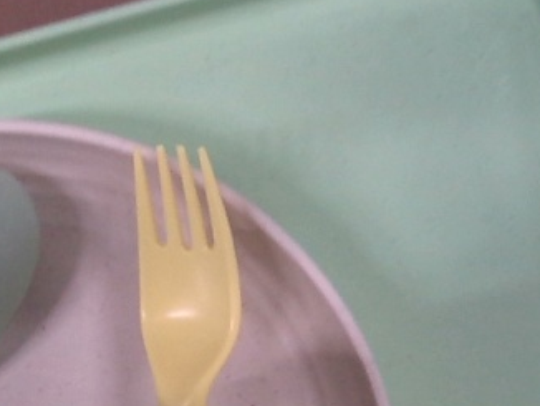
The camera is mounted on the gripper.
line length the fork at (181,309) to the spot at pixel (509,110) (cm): 10.9
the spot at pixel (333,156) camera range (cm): 18.3
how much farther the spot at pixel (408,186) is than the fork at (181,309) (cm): 4.1
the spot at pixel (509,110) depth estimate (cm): 18.6
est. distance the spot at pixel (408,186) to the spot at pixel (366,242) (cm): 2.0
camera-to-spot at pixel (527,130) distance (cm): 18.7
